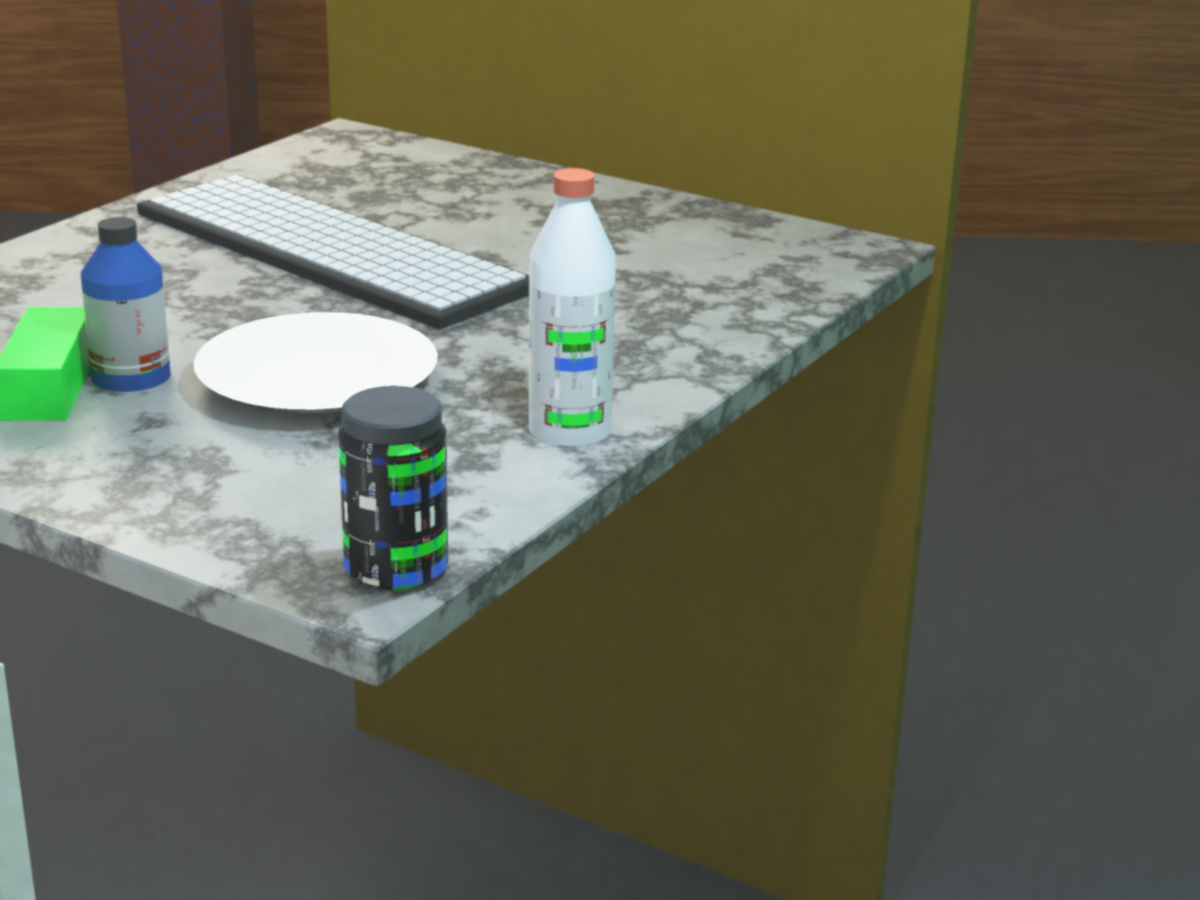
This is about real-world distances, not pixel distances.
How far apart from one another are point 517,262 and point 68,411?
1.631 feet

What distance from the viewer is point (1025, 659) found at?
112.68 inches

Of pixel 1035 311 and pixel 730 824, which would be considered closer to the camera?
pixel 730 824

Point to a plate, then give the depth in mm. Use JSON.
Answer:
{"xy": [313, 360], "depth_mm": 1635}

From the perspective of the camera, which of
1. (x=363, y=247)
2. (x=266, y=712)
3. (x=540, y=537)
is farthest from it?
(x=266, y=712)

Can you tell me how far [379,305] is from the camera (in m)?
1.75

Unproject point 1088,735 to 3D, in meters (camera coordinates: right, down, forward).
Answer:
(0.676, 0.395, 2.689)

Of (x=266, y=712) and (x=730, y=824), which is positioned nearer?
(x=730, y=824)

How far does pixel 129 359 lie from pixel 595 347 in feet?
1.27

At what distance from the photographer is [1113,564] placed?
3.12 meters

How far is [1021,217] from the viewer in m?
4.49

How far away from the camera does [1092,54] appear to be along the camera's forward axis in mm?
4316

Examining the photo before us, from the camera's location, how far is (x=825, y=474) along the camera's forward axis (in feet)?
6.89

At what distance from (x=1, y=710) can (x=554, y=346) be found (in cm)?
62.3

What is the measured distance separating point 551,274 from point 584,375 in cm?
8.5

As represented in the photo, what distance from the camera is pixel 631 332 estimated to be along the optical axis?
5.626ft

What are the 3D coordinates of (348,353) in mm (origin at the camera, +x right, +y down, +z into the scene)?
(-214, -82, 1650)

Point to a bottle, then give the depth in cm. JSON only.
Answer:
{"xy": [124, 311], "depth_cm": 155.0}

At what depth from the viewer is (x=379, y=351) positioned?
164.4cm
